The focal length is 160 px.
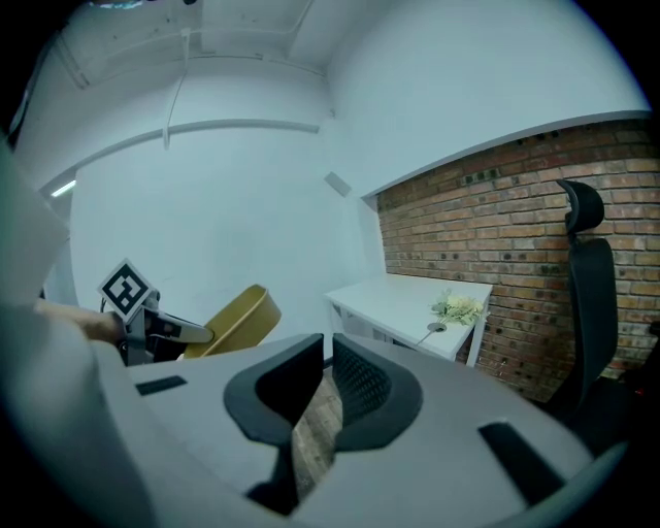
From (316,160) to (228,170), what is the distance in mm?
687

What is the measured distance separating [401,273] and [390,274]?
0.100 meters

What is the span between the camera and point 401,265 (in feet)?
3.722

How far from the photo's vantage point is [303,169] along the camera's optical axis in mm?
1123

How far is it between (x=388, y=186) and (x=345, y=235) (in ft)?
1.682

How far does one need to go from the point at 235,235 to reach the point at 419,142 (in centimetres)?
123.8

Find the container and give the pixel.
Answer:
(236, 318)

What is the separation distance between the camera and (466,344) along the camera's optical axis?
0.724 meters

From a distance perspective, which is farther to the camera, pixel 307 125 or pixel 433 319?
pixel 307 125

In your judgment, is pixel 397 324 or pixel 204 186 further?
pixel 204 186

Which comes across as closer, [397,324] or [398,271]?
[397,324]

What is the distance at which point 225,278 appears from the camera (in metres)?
0.903

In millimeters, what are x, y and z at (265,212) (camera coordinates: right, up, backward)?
(-447, 338, -1011)

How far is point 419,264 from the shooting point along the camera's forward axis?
39.18 inches

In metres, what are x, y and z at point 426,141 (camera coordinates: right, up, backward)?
(0.511, 0.636, -0.628)

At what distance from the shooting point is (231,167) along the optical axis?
88.6cm

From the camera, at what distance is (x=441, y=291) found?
0.696 m

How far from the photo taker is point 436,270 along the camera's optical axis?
0.882 meters
